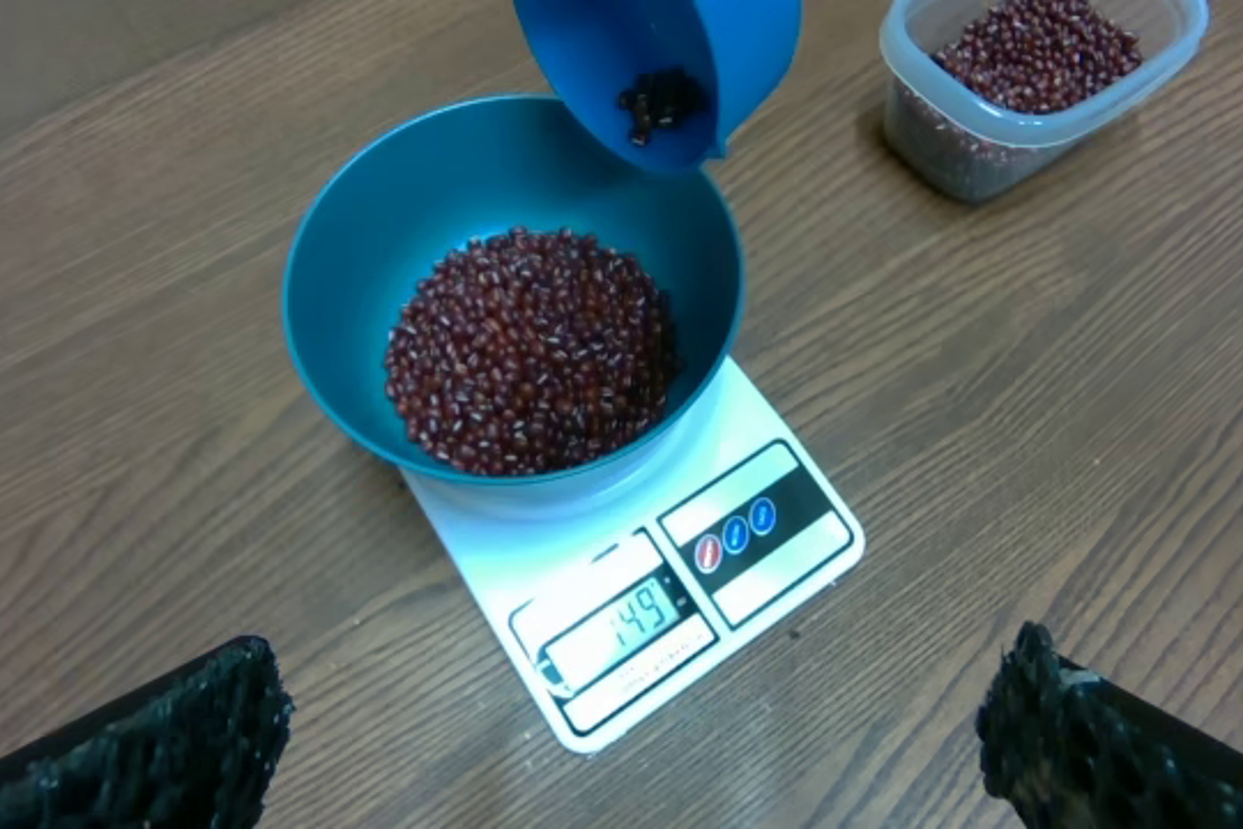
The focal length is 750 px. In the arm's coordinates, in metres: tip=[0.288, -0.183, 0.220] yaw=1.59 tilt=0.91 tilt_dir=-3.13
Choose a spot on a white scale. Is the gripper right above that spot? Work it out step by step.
White scale: pixel (634, 576)
Spot straight below the gripper: (638, 748)
Offset right in the picture ~ -0.003 m
Offset up in the picture ~ 0.065 m
Picture right, in the arm's axes = (cos(yaw), sin(yaw)) = (cos(1.59), sin(1.59)) = (-0.019, 1.000)
Picture up, in the arm's axes = (-sin(yaw), cos(yaw)) = (-1.000, -0.019)
Move = offset right * picture right + offset up * picture up = -0.003 * (-0.019, 1.000) + 0.065 * (-1.000, -0.019) = (-0.065, -0.004) m
New position = tip + move = (0.288, -0.183) + (-0.065, -0.004) = (0.223, -0.187) m
Length of the move = sqrt((-0.065)**2 + (-0.004)**2) = 0.065 m
Lined up (within 0.02 m)? 0.065 >= 0.02, so no
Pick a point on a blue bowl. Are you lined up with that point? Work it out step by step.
Blue bowl: pixel (491, 169)
Spot straight below the gripper: (638, 748)
Offset right in the picture ~ -0.068 m
Offset up in the picture ~ 0.228 m
Picture right, in the arm's axes = (cos(yaw), sin(yaw)) = (cos(1.59), sin(1.59)) = (-0.019, 1.000)
Picture up, in the arm's axes = (-sin(yaw), cos(yaw)) = (-1.000, -0.019)
Move = offset right * picture right + offset up * picture up = -0.068 * (-0.019, 1.000) + 0.228 * (-1.000, -0.019) = (-0.227, -0.072) m
New position = tip + move = (0.288, -0.183) + (-0.227, -0.072) = (0.061, -0.255) m
Length of the move = sqrt((-0.227)**2 + (-0.072)**2) = 0.238 m
Lined up (within 0.02 m)? 0.238 >= 0.02, so no
